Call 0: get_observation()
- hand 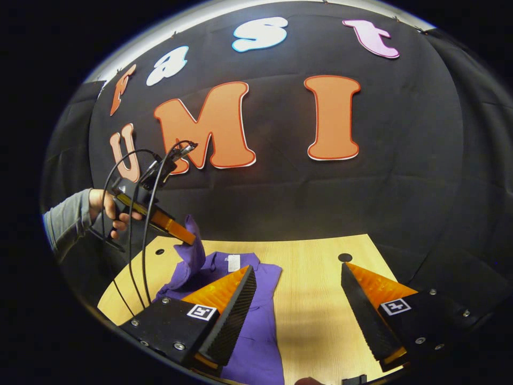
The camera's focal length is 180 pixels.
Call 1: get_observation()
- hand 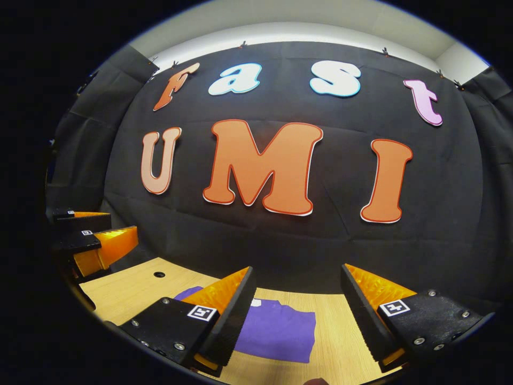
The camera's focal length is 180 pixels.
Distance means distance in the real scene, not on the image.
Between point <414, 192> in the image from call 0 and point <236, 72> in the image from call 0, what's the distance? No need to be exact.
30 in
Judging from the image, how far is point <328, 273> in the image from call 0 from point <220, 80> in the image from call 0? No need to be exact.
30 in
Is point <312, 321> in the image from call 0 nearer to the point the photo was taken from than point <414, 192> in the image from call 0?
Yes
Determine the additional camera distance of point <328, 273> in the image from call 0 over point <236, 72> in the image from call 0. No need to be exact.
3 in
